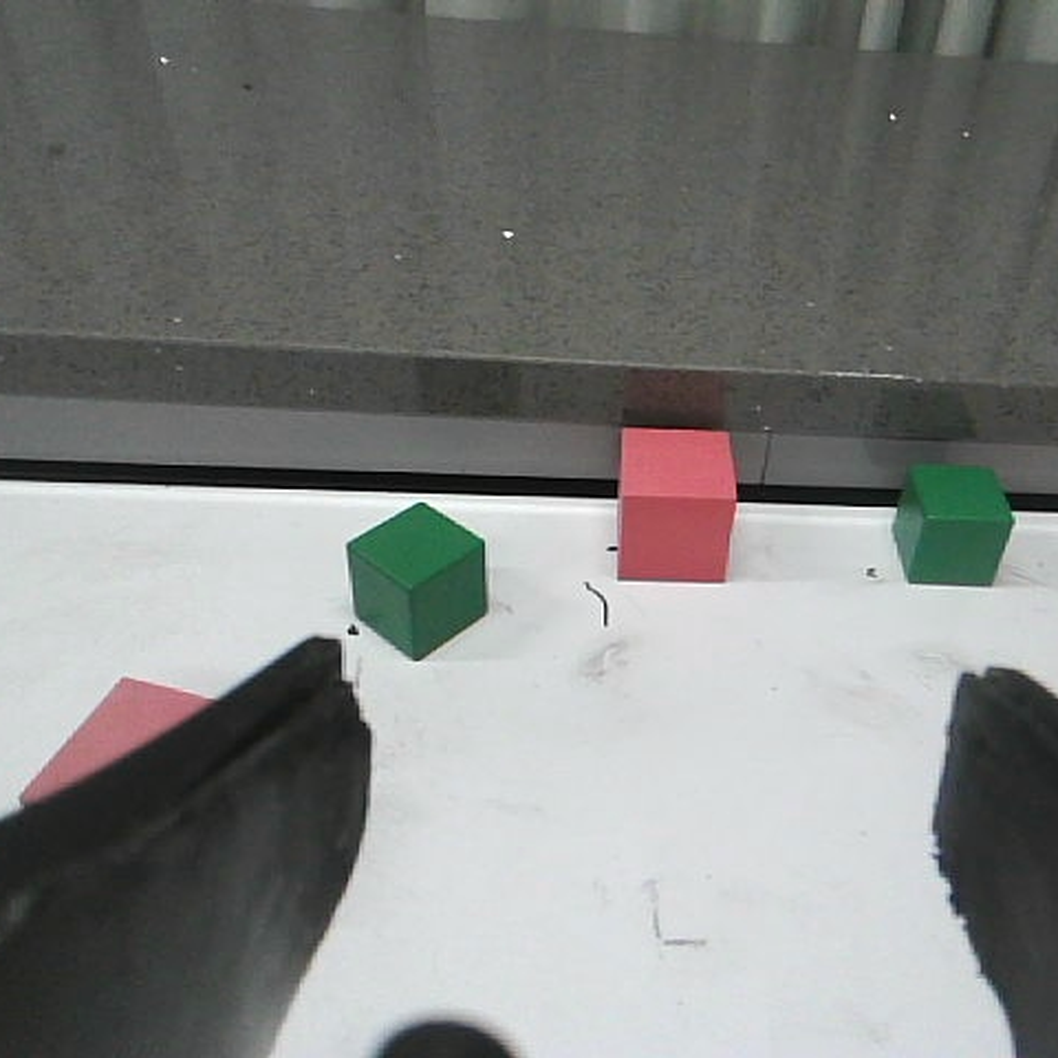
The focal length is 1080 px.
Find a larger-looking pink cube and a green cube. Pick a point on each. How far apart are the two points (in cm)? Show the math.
Larger-looking pink cube: at (679, 472), depth: about 56.2 cm
Green cube: at (415, 567), depth: about 50.7 cm
Gap across the image: about 13.2 cm
Depth gap = 56.2 - 50.7 = 5.5 cm
Distance = sqrt(gap across the image^2 + depth gap^2) = sqrt(13.2^2 + 5.5^2) = 14.3 cm
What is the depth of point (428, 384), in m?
0.583
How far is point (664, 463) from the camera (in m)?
0.568
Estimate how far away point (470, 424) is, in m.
0.604
